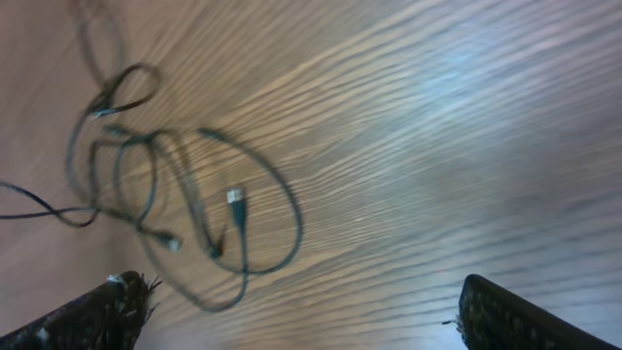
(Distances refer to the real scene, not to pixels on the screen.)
Input: how far between point [517, 191] and point [417, 240]
Output: My estimate is 78 millimeters.
Input: Point [234, 142] and point [165, 324]: distance?
Output: I'd say 302 millimeters.
Input: Say which is nearer to the lens: point [234, 142] or point [515, 272].
Output: It looks like point [515, 272] is nearer.
